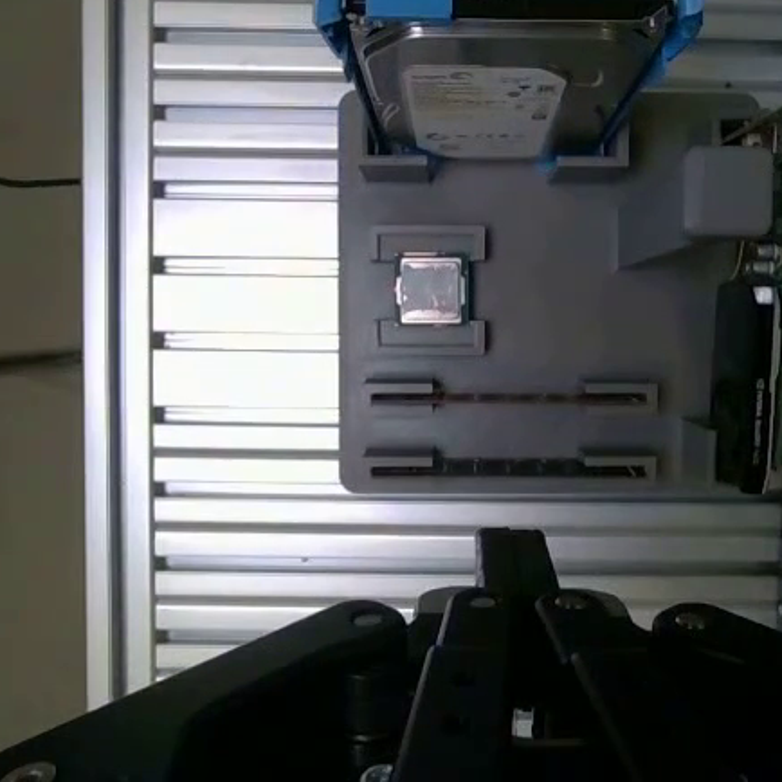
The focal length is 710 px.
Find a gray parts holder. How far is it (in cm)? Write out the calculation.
Position in the image: (570, 381)
Endpoints: (554, 166), (554, 491)
Apparent size = 491 - 166 = 325 px
Actual size ≈ 16.3 cm
Distance = focal length · actual size / apparent size = 710 · 16.3 / 325 = 35.6 cm
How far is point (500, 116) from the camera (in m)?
0.29
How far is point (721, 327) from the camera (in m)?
0.33
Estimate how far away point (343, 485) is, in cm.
36.9
